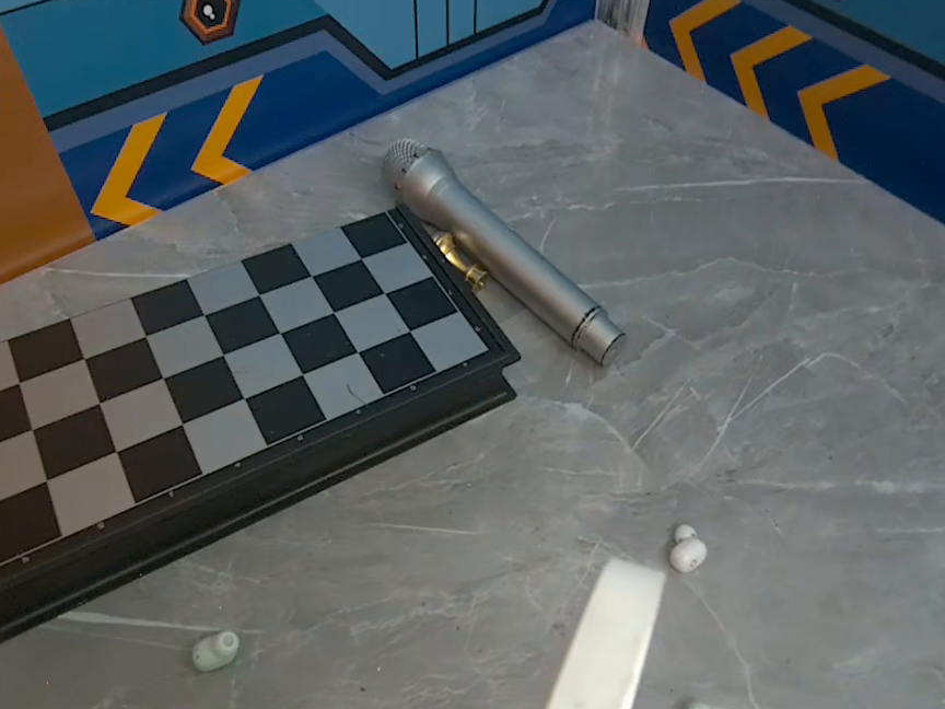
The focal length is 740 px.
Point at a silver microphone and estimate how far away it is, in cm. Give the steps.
Location: (433, 195)
Endpoints: (388, 148), (612, 360)
Size in pixels = sqrt((612 - 388)^2 + (360 - 148)^2) = 308 px
True size ≈ 23.2 cm
Depth = focal length * true size / size in pixels = 740 * 23.2 / 308 = 55.7 cm
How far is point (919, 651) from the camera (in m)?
0.404
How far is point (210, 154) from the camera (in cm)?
60.4
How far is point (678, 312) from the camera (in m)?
0.541
